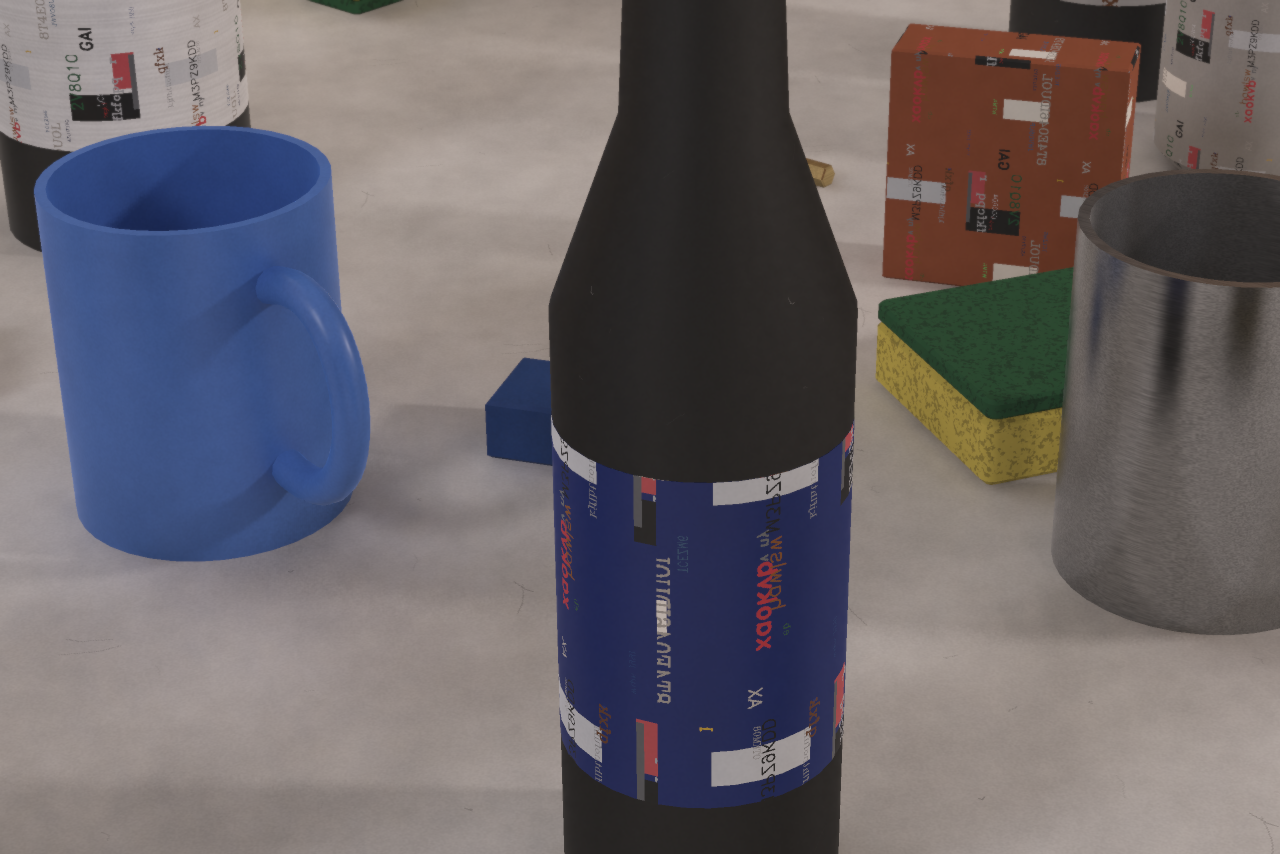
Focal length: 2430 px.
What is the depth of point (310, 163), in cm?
66.3
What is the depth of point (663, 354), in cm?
44.5
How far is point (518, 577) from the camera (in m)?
0.647
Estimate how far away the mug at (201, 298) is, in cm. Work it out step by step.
Actual size ≈ 12.2 cm
Edges: (178, 127), (236, 557)
Apparent size = sqrt((236 - 178)^2 + (557 - 127)^2) = 434 px
Depth = focal length * actual size / apparent size = 2430 * 12.2 / 434 = 68.3 cm
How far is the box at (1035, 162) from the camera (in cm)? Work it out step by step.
Actual size ≈ 7.8 cm
Edges: (887, 150), (1129, 171)
Apparent size = sqrt((1129 - 887)^2 + (171 - 150)^2) = 243 px
Depth = focal length * actual size / apparent size = 2430 * 7.8 / 243 = 78.0 cm
